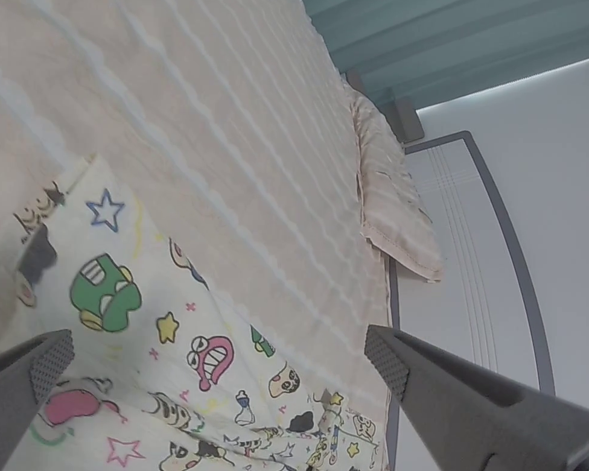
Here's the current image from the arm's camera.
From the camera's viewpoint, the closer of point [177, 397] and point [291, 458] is point [177, 397].
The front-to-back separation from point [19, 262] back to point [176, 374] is 9.2 cm.
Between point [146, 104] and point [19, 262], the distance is 16.1 cm.
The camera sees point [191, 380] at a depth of 22.7 cm.
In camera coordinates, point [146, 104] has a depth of 21.9 cm.
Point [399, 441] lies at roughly 81.8 cm from the camera.
